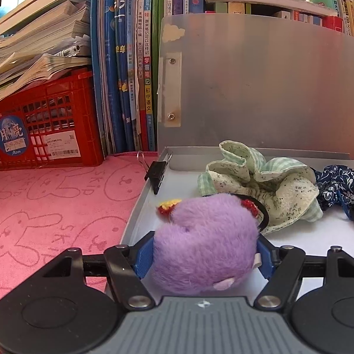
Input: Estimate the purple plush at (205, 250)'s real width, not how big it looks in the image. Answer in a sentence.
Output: To fit around the purple plush at (205, 250), the fingers should spread 6.1 cm.
